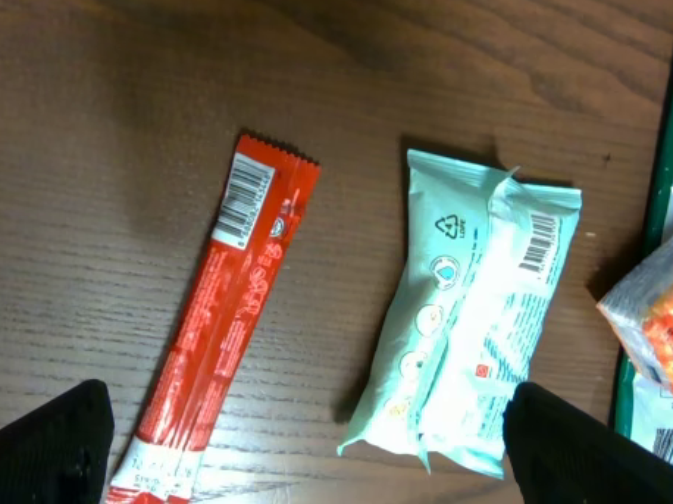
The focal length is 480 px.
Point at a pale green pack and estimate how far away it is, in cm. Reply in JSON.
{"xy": [492, 225], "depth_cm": 18.2}
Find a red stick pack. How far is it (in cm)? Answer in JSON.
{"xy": [274, 175], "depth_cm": 18.0}
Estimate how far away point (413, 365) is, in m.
0.185
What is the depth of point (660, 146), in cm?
21.8
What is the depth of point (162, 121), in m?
0.174
